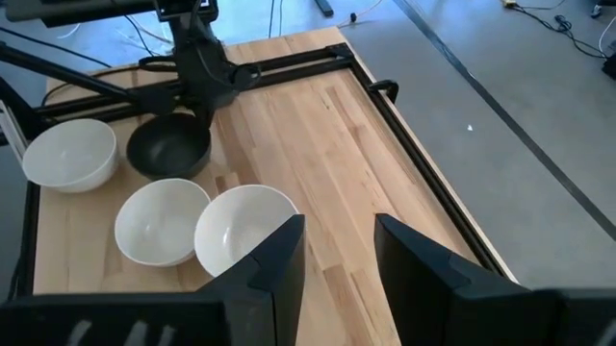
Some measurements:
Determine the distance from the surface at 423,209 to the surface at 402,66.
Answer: 1830 mm
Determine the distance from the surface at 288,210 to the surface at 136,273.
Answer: 301 mm
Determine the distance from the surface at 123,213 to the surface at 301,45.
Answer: 626 mm
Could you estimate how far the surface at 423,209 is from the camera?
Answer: 628 mm
